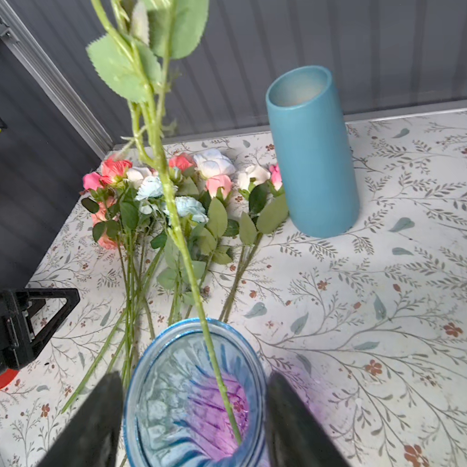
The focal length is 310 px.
Longest side of the teal cylinder vase located at [308, 129] — how long (m)?
0.218
Let me know the depth of the pink rose located at [220, 182]. I need it in m.
0.562
Give the depth of the teal cylinder vase located at [308, 129] relative to the camera. I need it in m.
0.326
